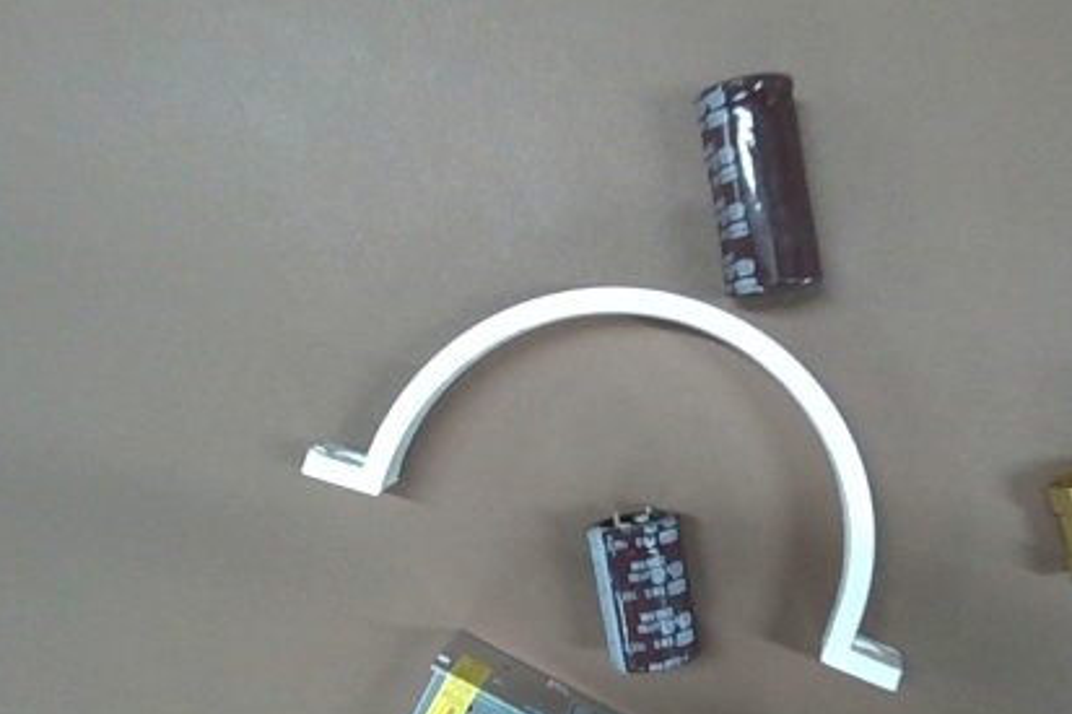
Input: To centre the longer capacitor in view, should the wrist camera pan right or left?
A) left
B) right
Output: B
Input: Suppose a fan blew on the longer capacitor from the side that faces away from the centre of the picture. Which way would it get pushed, right or left?
A) right
B) left
Output: B
